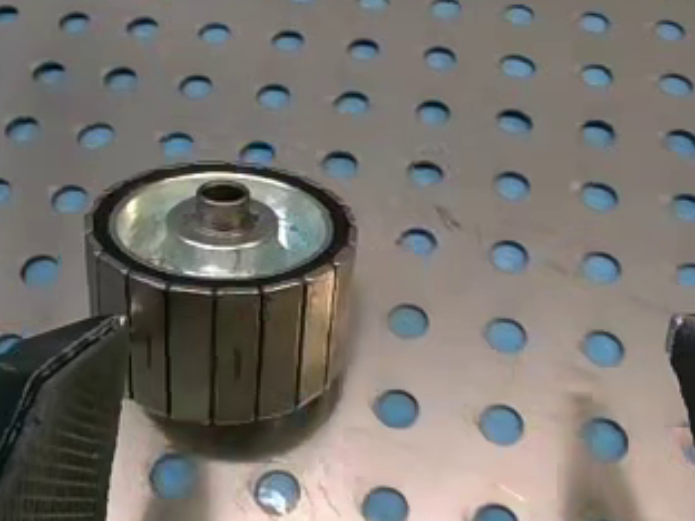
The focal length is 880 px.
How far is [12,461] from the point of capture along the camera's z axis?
68mm

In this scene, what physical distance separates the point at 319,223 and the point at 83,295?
44 mm

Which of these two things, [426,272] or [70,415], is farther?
[426,272]

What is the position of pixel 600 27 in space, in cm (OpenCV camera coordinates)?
(5.3, -4.9, 18.6)

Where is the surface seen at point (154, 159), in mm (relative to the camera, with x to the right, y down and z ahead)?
(-36, -19, 160)

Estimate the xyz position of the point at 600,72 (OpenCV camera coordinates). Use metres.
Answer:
(0.050, -0.038, 0.178)

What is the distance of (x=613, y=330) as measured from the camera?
0.143 meters

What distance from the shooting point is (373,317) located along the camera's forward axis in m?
0.143

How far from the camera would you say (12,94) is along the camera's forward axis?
0.168 m

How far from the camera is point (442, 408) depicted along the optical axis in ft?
0.440

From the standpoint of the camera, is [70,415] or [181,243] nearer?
[70,415]

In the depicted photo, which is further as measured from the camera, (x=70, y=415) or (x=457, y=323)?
(x=457, y=323)

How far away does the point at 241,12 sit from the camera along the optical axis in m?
0.183

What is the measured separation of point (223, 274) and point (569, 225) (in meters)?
0.066

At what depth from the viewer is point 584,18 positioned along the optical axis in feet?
0.616

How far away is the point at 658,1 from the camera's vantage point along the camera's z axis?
7.48 inches

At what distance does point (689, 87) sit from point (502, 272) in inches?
2.44

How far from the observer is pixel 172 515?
12.3 centimetres

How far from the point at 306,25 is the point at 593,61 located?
0.058 meters

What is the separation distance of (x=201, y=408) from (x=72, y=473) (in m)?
0.041

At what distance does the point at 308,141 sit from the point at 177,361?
0.059 m
